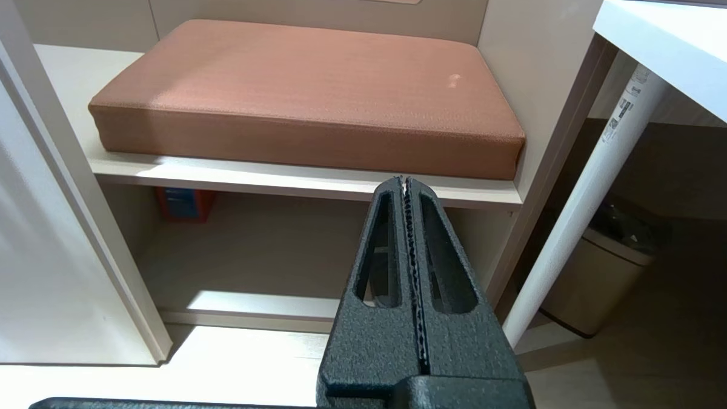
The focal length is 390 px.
The bin located at [594, 282] is at a depth of 81.2 cm.
The distance of the bin located at [594, 282] from the spot at [579, 201] is about 39.8 cm.
In the real scene, the spot at [669, 289] and the spot at [294, 229] are separated by 100.7 cm, point to point.
The spot at [669, 289] is at a depth of 102.4 cm.
